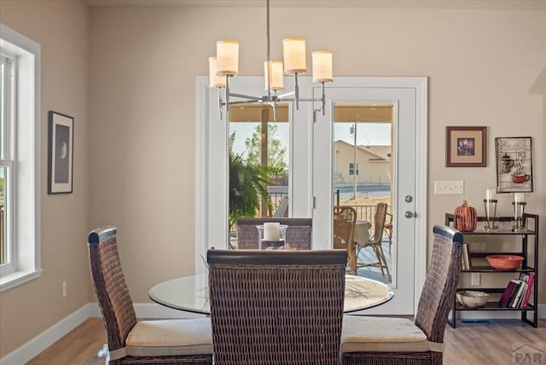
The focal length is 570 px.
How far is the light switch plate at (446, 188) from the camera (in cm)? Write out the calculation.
Opposite edges: (433, 187), (464, 187)
Real size: about 25.7 cm
Apparent size = 464 - 433 = 31 px
Distance from the camera = focal length * real size / apparent size = 570 * 25.7 / 31 = 472.5 cm
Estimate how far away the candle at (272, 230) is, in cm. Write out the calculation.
Opposite edges: (271, 222), (272, 241)
Real size: about 9.9 cm
Apparent size = sqrt((272 - 271)^2 + (241 - 222)^2) = 19 px
Distance from the camera = focal length * real size / apparent size = 570 * 9.9 / 19 = 297.0 cm
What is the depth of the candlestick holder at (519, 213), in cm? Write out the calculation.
Opposite edges: (519, 192), (519, 229)
Real size: about 30.1 cm
Apparent size = 229 - 192 = 37 px
Distance from the camera = focal length * real size / apparent size = 570 * 30.1 / 37 = 463.7 cm
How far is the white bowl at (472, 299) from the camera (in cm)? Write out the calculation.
Opposite edges: (456, 296), (489, 298)
Real size: about 26.6 cm
Apparent size = sqrt((489 - 456)^2 + (298 - 296)^2) = 33 px
Distance from the camera = focal length * real size / apparent size = 570 * 26.6 / 33 = 459.5 cm
